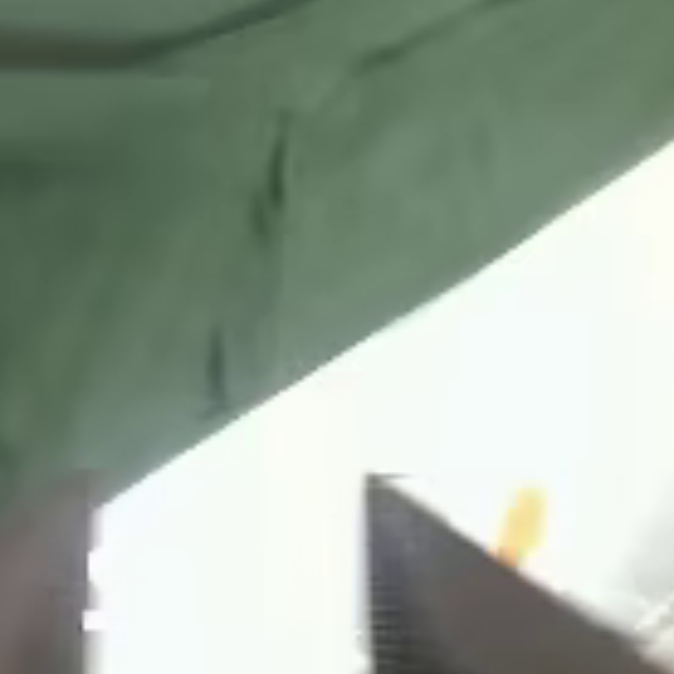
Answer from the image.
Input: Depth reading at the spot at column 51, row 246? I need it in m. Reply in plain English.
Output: About 0.326 metres from the camera.
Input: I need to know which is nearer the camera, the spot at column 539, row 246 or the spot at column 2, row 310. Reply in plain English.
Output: The spot at column 2, row 310 is closer to the camera.
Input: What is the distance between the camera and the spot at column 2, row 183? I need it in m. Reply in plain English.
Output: I'd estimate 0.309 metres.
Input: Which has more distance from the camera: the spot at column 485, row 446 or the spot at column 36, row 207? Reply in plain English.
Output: The spot at column 485, row 446 lies farther out.
